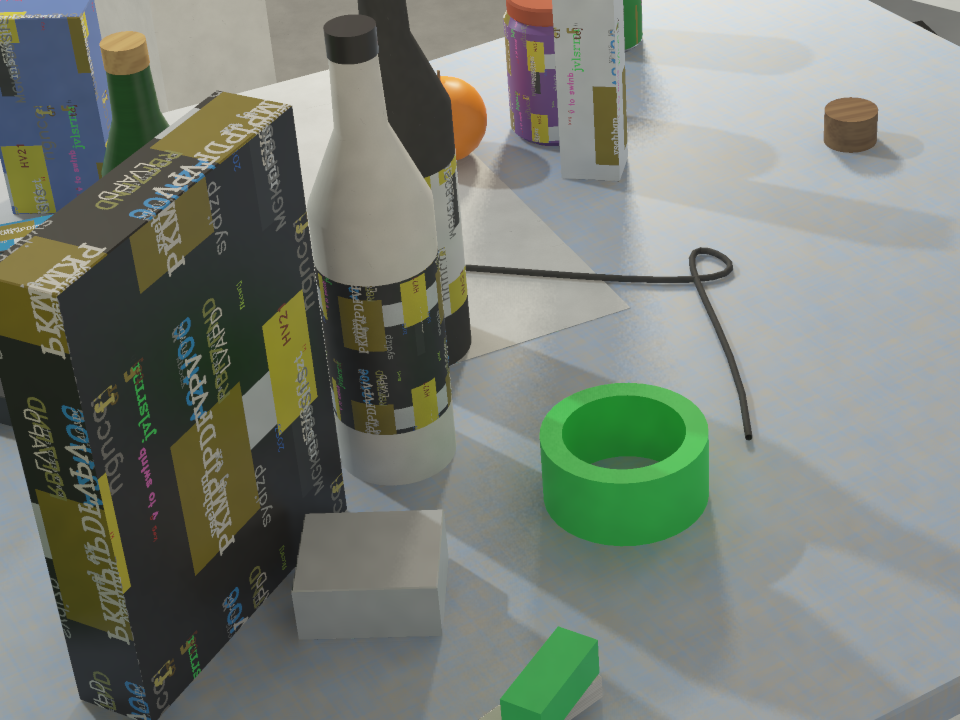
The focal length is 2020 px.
(1) The box at pixel <371, 575> and the bottle at pixel <378, 279>: distance?
Solution: approx 176 mm
(2) Please tell me the depth of the bottle at pixel <378, 279> as seen from the camera.
Solution: 1194 mm or so.
(3) What's the distance from my viewpoint to the block at pixel <553, 678>?
Solution: Somewhere near 1066 mm.
(4) I'd like to know the distance between point <755, 426> and the block at pixel <553, 678>.
Solution: approx 305 mm
